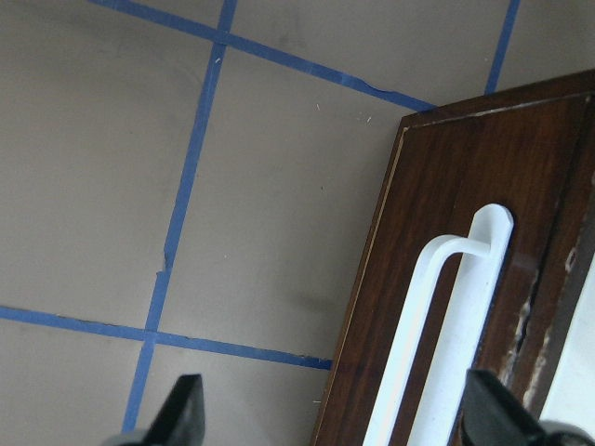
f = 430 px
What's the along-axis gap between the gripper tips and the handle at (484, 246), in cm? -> 6.0 centimeters.
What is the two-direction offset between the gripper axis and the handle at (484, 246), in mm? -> Right by 81 millimeters; up by 42 millimeters.
